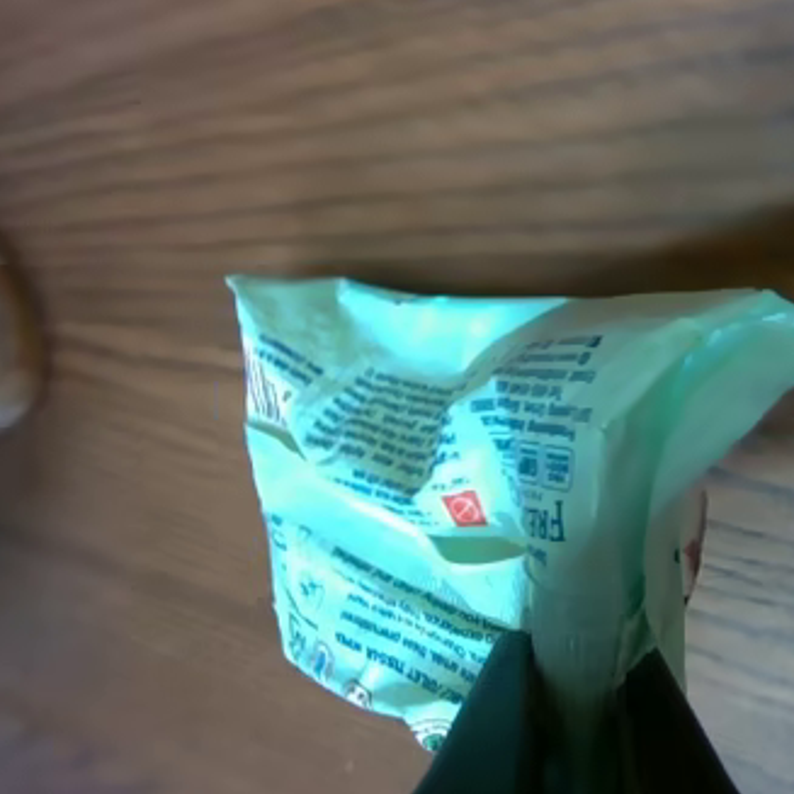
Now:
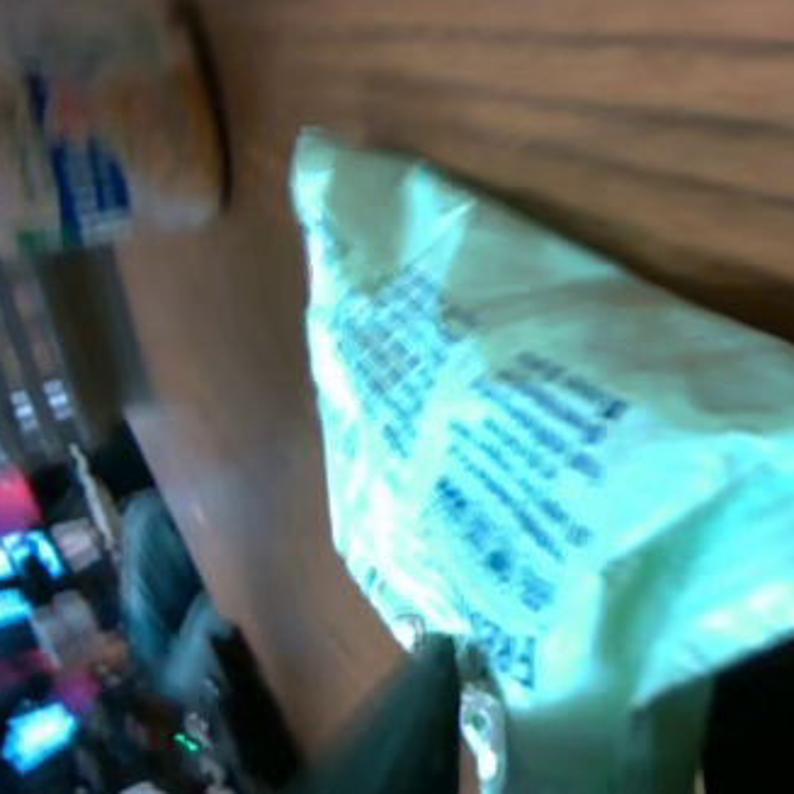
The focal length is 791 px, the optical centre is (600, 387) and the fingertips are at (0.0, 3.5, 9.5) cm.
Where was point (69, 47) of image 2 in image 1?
out of view
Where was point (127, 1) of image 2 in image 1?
out of view
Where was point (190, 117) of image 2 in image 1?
[7, 315]
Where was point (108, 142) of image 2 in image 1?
out of view
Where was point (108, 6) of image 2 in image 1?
out of view
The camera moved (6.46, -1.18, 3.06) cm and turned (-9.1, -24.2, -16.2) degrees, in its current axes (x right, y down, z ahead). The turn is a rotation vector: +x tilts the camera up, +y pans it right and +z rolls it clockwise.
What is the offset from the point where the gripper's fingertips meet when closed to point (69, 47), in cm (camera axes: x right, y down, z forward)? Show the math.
Same point in image 1: out of view, so can't triangulate
Depth by eye ≈ 18.9 cm
Right of the camera ≈ -12.9 cm
Down from the camera ≈ -8.2 cm
Offset = (right, down, depth) − fingertips = (-12.9, -8.2, 18.9) − (0.0, 3.5, 9.5) = (-12.9, -11.7, 9.4) cm
Between the fingers? no
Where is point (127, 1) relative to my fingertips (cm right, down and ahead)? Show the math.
Same point in image 1: out of view, so can't triangulate
Depth by eye ≈ 20.4 cm
Right of the camera ≈ -12.3 cm
Down from the camera ≈ -10.1 cm
Offset = (right, down, depth) − fingertips = (-12.3, -10.1, 20.4) − (0.0, 3.5, 9.5) = (-12.3, -13.6, 10.9) cm
Between the fingers? no
